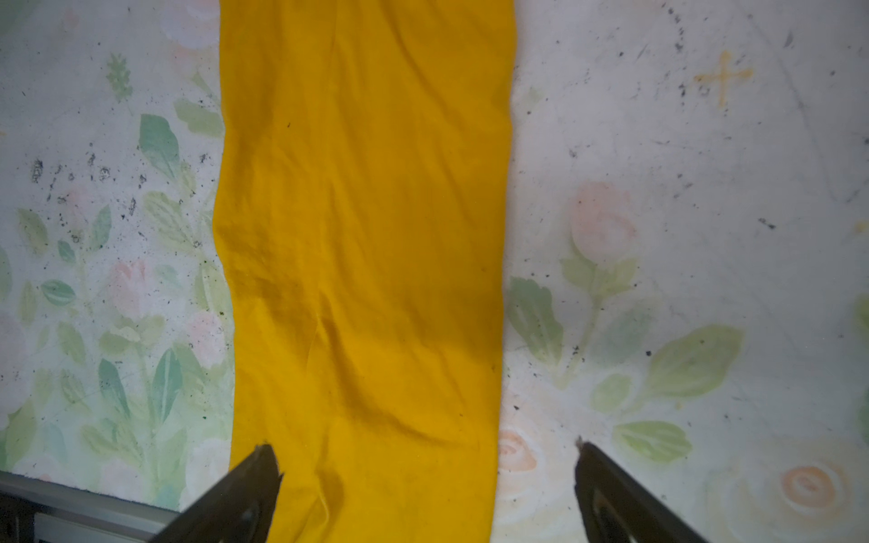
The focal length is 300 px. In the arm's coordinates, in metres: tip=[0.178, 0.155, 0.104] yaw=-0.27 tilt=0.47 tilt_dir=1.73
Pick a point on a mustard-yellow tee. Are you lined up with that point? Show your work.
Mustard-yellow tee: pixel (360, 206)
Spot straight below the gripper: (454, 367)
Gap right in the picture ≈ -0.060 m
Gap up in the picture ≈ 0.094 m
Picture right, in the arm's axes = (cos(yaw), sin(yaw)) = (cos(-0.27), sin(-0.27)) = (0.964, -0.267)
Picture up, in the arm's axes = (-sin(yaw), cos(yaw)) = (0.267, 0.964)
Move = gap right × picture right + gap up × picture up = -0.060 × (0.964, -0.267) + 0.094 × (0.267, 0.964) = (-0.033, 0.107) m
New position = tip + move = (0.178, 0.155) + (-0.033, 0.107) = (0.145, 0.262) m
Distance to move = √((-0.033)² + 0.107²) = 0.112 m
Lined up (within 0.02 m)? 0.112 ≥ 0.02, so no
